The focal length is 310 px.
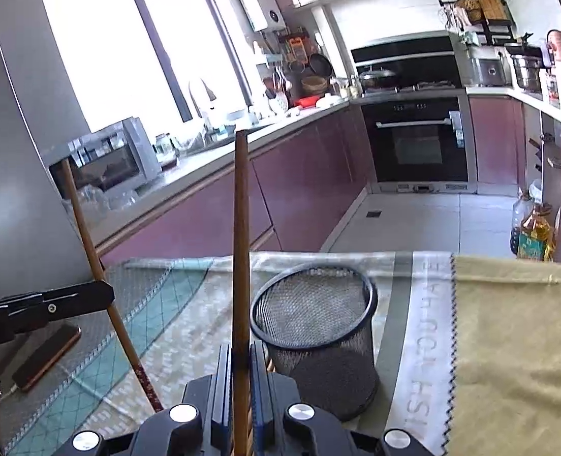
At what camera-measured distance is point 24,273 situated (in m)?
0.46

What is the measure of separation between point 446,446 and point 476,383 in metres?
0.06

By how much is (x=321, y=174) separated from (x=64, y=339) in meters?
1.62

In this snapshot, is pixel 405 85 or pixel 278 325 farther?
pixel 405 85

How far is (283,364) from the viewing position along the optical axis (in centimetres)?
19.1

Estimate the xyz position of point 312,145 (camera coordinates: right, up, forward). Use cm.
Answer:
(19.0, 47.5, 174.0)

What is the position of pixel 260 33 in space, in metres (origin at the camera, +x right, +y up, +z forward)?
(-0.105, 1.652, 2.260)

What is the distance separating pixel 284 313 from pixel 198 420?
17.3 centimetres

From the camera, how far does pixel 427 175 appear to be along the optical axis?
7.309ft

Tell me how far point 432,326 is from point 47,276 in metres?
0.67

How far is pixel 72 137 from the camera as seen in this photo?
1.14m

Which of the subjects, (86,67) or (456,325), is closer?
(456,325)

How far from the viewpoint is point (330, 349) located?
0.17 m

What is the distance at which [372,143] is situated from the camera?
2.34m

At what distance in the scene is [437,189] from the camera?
7.312 ft

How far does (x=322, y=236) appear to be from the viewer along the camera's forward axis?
1.79m
